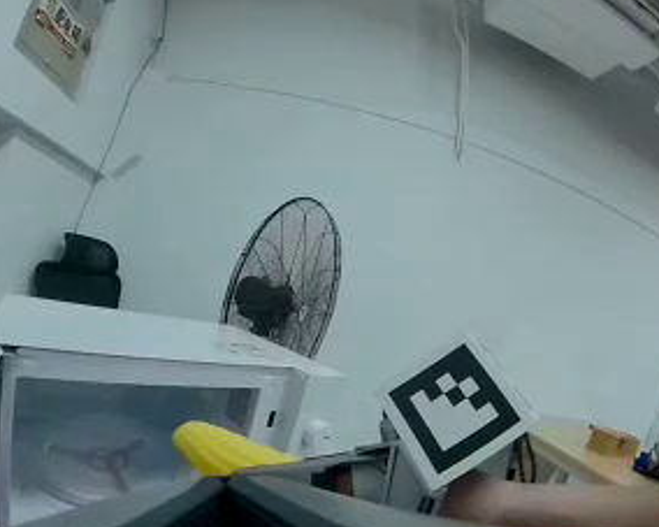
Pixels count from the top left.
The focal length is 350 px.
I'd like to know the distance between point (344, 193) and point (131, 235). In m, please. Round it.
around 1.1 metres
i need the depth for point (530, 233)
In m, please. Round it.
around 2.1 metres
Depth estimate for point (131, 235), please. In m, please. Round it.
around 1.6 metres
Need the closer of point (344, 193) and point (314, 365) to the camera.
point (314, 365)
Nearer to camera: point (300, 446), or point (474, 258)?
point (300, 446)
What's the distance from my viewpoint to point (363, 442)? In m, please. Round it.
around 1.8 metres
how far point (363, 442) from point (314, 365)
In m, please. Round it.
around 1.5 metres
